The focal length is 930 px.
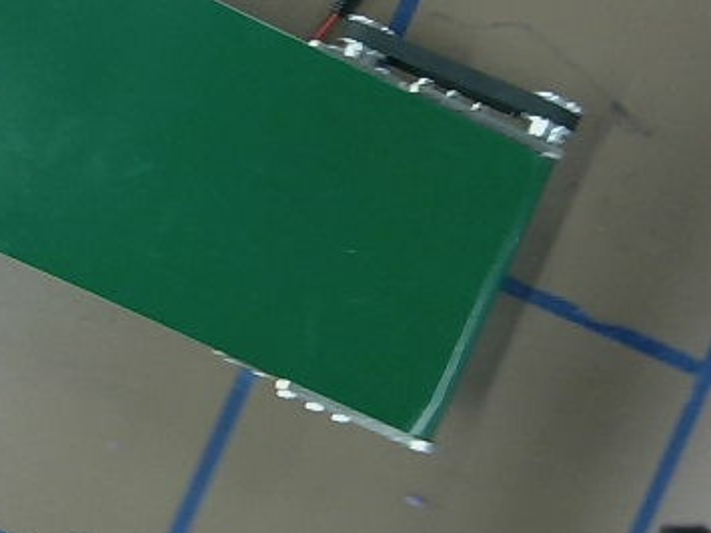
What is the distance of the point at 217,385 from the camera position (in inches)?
20.01

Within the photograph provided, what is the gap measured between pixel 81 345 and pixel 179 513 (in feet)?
0.352

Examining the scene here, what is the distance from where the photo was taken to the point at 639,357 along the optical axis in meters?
0.534

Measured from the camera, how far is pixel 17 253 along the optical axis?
42.3cm

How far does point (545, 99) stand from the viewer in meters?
0.437

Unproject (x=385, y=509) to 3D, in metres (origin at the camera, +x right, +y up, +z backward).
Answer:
(0.016, -0.135, -0.527)

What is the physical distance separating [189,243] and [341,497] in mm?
180

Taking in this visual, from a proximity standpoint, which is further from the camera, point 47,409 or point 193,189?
point 47,409

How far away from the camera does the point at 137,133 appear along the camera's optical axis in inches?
16.67

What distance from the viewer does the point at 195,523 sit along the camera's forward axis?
0.515m

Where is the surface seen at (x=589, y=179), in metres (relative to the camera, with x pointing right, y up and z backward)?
(0.129, 0.049, -0.519)

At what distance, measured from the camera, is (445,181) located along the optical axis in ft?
1.450

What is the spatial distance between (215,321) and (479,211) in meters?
0.136

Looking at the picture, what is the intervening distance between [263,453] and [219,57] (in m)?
0.221

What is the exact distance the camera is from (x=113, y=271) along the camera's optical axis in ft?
1.407

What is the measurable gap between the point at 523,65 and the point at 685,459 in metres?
0.241

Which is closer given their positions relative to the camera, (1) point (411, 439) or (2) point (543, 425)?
(1) point (411, 439)

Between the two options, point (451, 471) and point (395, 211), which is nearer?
point (395, 211)

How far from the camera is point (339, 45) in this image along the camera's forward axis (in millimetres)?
449

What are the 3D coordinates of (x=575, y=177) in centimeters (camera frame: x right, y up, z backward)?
(12.2, 5.0, -51.8)

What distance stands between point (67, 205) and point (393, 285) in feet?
0.519
